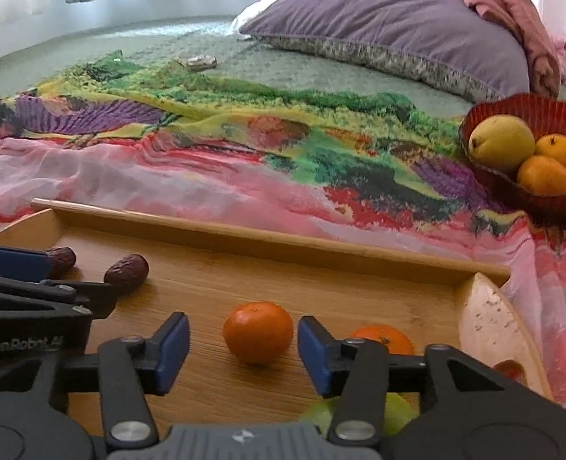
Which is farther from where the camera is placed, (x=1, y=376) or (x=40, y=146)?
(x=40, y=146)

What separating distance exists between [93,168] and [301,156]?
20.9 centimetres

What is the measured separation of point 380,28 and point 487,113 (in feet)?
1.221

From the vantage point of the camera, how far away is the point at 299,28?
2.574 feet

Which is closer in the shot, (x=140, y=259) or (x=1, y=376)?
(x=1, y=376)

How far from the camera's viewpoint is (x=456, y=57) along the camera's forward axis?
0.626 meters

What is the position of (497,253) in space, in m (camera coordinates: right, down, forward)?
(0.180, 0.019, 0.286)

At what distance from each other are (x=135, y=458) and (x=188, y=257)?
0.713 feet

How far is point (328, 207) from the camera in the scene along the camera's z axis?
32.8 cm

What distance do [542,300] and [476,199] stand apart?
141mm

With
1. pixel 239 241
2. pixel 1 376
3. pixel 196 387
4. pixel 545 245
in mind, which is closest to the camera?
pixel 1 376

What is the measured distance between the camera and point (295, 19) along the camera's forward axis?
785mm

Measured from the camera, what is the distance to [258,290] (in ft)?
0.788

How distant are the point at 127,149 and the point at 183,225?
0.469 ft

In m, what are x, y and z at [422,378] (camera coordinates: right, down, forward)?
(0.034, 0.036, 0.084)

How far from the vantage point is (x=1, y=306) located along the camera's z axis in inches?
3.80

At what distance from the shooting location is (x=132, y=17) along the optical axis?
4.821 feet

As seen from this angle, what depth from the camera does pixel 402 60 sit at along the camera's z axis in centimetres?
68.0

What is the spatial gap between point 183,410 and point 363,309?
0.399 ft

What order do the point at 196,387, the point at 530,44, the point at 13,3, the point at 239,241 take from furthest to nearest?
the point at 13,3
the point at 530,44
the point at 239,241
the point at 196,387

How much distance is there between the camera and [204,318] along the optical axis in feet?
0.726

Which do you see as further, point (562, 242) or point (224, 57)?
point (224, 57)

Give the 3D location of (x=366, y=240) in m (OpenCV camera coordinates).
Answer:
(0.064, 0.008, 0.291)
